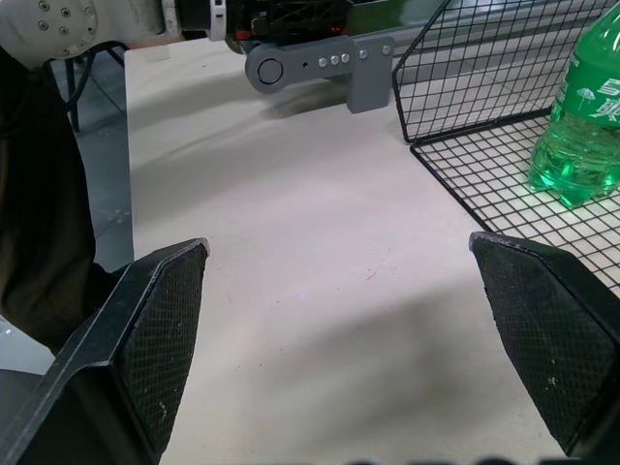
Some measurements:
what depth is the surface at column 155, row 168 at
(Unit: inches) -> Roughly 12.6 inches from the viewpoint.
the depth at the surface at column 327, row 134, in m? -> Maybe 0.338 meters.
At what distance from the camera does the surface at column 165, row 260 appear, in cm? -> Roughly 7.8 centimeters from the viewpoint.
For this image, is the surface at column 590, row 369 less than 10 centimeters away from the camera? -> Yep.
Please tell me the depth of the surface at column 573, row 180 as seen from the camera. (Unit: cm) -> Looks like 25.4 centimeters.
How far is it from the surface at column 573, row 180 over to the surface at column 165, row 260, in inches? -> roughly 10.9 inches
